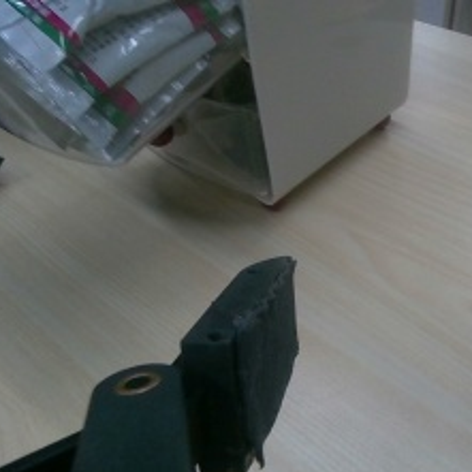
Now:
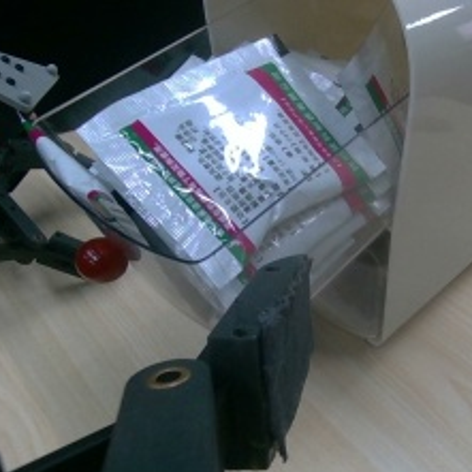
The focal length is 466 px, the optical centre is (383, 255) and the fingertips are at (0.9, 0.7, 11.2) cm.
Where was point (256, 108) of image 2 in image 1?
out of view
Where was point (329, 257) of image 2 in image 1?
[178, 80]
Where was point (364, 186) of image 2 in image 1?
[204, 2]
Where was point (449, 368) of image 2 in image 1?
[349, 224]
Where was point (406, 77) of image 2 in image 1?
out of view
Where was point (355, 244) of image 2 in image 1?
[207, 70]
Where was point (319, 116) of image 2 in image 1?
out of view
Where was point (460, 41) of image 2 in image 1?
out of view
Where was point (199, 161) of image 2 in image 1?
out of view
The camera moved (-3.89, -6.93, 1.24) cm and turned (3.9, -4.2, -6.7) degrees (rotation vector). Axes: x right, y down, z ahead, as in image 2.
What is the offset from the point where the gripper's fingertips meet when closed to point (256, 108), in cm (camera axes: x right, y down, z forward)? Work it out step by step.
In image 1: out of view, so can't triangulate
Estimated depth ≈ 16.6 cm
Right of the camera = (x - centre x) * depth / focal length = (256 - 383) * 16.6 / 466 = -4.5 cm
Down from the camera = (y - centre y) * depth / focal length = (108 - 255) * 16.6 / 466 = -5.2 cm
From the fingertips = (right, down, depth) - fingertips = (-4.5, -5.2, 16.6) - (0.9, 0.7, 11.2) = (-5.4, -5.9, 5.4) cm
Would closing now pinch that exact spot? no
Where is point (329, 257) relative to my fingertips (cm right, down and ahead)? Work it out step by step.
In image 1: (178, 80)
Lens distortion: small
Corrected for the turn = (178, 80) rotated by (-3.9, 4.2, 6.7) degrees = (240, 100)
Shift in y = 100 - 257 = -157 px
Pixels from centre = 100 - 255 = -155 px
Depth = (focal length * move down - pixels from centre * move ahead) / shift = (466 * (-6.93) - (-155) * 1.24) / (-157) = (-3229.38 - (-192.2)) / (-157) = -3037.18 / (-157) = 19.3 cm
Right of the camera = (x - centre x) * depth / focal length = (329 - 383) * 19.3 / 466 = -2.2 cm
Down from the camera = (y - centre y) * depth / focal length = (257 - 255) * 19.3 / 466 = 0.1 cm
From the fingertips = (right, down, depth) - fingertips = (-2.2, 0.1, 19.3) - (0.9, 0.7, 11.2) = (-3.1, -0.6, 8.1) cm
Would closing now pinch that exact spot? no
